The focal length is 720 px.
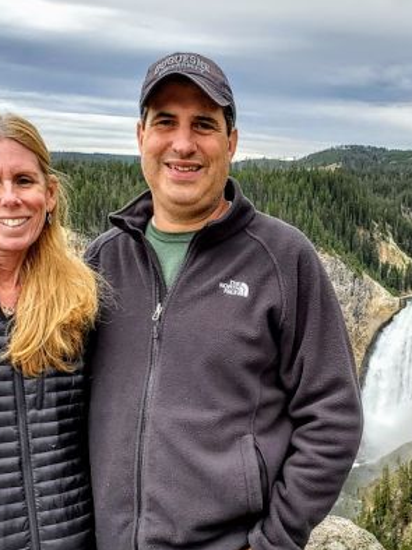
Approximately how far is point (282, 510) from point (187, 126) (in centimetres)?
140

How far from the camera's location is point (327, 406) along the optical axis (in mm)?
2521

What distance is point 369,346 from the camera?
57.8 m

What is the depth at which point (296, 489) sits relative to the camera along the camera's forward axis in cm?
246

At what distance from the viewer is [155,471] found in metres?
2.57

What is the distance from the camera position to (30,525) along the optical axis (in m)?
2.60

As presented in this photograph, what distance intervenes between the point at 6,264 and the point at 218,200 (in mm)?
826

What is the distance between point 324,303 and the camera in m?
2.60

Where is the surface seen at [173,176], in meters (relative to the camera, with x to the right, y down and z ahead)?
(-0.11, -0.34, 2.66)

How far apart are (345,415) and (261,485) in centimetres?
39

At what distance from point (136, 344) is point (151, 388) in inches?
7.4

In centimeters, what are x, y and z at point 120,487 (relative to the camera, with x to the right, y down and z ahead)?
(-32, 79, 263)

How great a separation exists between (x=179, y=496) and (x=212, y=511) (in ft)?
0.44

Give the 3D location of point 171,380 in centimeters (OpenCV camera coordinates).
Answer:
(-13, 38, 260)

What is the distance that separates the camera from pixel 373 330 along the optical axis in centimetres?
6586

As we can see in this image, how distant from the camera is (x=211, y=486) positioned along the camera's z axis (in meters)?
2.53

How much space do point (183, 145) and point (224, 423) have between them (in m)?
0.99

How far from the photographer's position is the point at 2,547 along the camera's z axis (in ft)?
8.34
